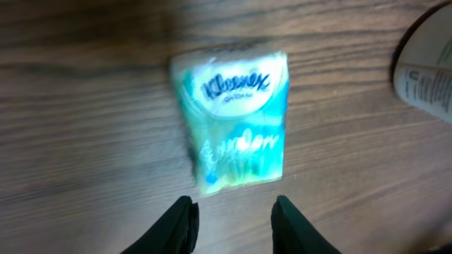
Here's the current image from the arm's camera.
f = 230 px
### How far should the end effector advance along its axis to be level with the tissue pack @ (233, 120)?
25 millimetres.

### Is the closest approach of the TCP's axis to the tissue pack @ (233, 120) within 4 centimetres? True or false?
True.

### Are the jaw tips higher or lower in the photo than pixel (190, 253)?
Higher.

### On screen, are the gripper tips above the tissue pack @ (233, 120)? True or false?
False.

